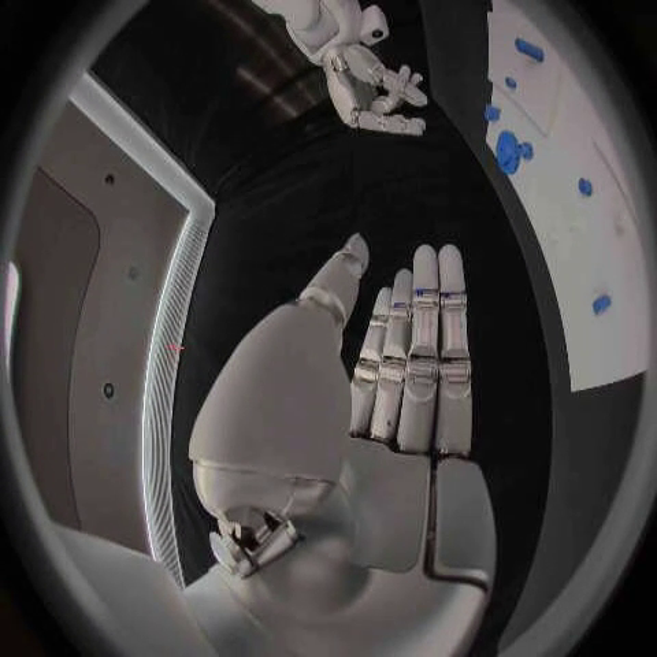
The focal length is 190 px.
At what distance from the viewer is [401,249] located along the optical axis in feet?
2.18

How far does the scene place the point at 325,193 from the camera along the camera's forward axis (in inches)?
36.33

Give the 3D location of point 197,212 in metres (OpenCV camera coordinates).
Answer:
(-1.136, -0.792, 1.218)

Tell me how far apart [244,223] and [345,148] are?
0.80m

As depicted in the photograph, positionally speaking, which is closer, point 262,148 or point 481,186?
point 481,186

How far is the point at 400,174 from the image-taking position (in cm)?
75.8

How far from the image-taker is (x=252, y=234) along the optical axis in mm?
1081

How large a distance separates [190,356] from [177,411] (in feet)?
1.08

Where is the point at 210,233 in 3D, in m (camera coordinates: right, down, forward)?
(-1.068, -0.676, 1.348)

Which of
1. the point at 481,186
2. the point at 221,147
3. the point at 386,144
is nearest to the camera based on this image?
the point at 481,186

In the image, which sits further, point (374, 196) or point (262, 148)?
point (262, 148)

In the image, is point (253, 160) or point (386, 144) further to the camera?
point (253, 160)

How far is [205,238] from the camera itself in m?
1.30

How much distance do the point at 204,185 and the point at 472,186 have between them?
1.99 m

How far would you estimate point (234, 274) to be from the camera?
1.04 metres

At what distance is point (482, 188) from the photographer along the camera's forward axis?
57.3 cm

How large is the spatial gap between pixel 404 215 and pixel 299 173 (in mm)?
792

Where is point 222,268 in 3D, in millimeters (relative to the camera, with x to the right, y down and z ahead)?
(-746, -331, 1118)

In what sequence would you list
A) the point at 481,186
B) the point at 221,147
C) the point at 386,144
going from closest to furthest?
the point at 481,186 → the point at 386,144 → the point at 221,147

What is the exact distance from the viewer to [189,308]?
3.850 ft

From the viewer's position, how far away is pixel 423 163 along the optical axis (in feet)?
2.36

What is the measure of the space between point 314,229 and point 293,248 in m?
0.13

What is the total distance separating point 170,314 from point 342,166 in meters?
1.36
